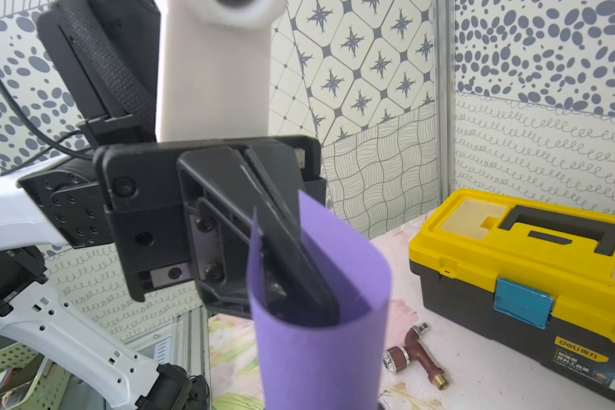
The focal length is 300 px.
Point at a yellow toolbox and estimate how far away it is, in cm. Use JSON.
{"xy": [614, 297], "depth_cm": 33.1}
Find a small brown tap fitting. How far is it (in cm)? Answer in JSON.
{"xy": [398, 357], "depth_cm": 50.2}
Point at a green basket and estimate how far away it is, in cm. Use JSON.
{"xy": [18, 355], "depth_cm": 72.0}
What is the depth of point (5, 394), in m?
0.613
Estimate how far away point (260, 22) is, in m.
0.107
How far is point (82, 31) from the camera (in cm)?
15.3
